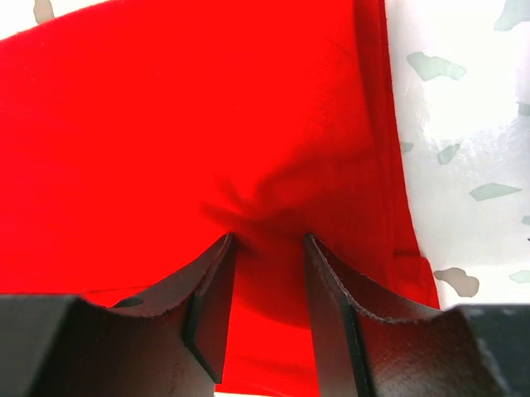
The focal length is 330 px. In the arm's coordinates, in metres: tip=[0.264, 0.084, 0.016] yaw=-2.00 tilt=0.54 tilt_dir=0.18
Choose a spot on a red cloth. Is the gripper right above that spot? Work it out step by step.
Red cloth: pixel (168, 124)
Spot straight below the gripper: (268, 242)
Gap right in the image ≈ -0.045 m
Gap up in the image ≈ 0.052 m
Image right, in the arm's axes = (cos(yaw), sin(yaw)) = (cos(-2.00), sin(-2.00)) = (-0.416, -0.909)
Image up, in the arm's axes = (-sin(yaw), cos(yaw)) = (0.909, -0.416)
Move = gap right · image right + gap up · image up = -0.045 · (-0.416, -0.909) + 0.052 · (0.909, -0.416) = (0.066, 0.019) m
Goal = tip + move = (0.264, 0.084) + (0.066, 0.019) = (0.330, 0.103) m
Length of the move = √(0.066² + 0.019²) = 0.069 m
Lined up (within 0.02 m)? 0.069 ≥ 0.02, so no
